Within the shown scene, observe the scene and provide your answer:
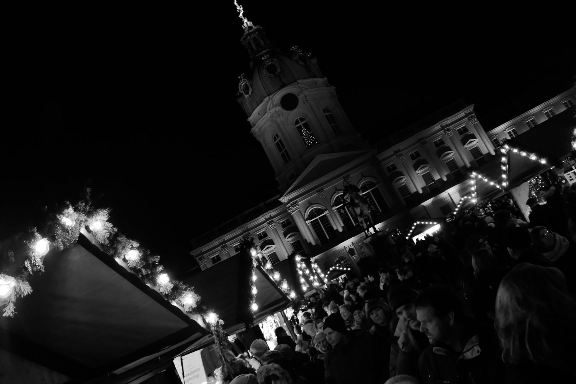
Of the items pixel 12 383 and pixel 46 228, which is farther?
pixel 12 383

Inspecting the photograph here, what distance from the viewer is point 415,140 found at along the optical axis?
1855 inches

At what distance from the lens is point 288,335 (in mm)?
8984

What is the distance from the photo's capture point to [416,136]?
46.9m

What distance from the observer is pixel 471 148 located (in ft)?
155

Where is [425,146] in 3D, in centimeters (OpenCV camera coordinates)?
(1580, -520, 4697)

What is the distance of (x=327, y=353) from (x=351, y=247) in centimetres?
4019

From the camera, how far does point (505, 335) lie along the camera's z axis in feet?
7.50

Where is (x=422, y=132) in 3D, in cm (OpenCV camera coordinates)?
(1539, -683, 4684)

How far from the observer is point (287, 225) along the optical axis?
160ft

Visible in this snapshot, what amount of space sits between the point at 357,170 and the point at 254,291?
1528 inches

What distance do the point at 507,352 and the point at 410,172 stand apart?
45953mm

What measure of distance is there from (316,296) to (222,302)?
1222cm

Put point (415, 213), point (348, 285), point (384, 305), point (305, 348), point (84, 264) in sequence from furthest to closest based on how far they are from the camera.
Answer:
point (415, 213) > point (348, 285) > point (305, 348) > point (384, 305) > point (84, 264)

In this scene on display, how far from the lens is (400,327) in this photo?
4125 mm

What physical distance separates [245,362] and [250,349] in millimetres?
1369

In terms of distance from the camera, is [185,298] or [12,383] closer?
[12,383]

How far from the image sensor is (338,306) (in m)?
11.5

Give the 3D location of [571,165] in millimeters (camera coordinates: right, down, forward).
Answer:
(10221, -949, 14789)

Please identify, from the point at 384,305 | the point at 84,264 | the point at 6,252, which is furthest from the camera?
the point at 384,305

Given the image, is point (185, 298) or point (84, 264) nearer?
point (84, 264)

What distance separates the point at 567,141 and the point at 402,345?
11.9 meters

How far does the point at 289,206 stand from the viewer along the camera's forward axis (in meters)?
47.1
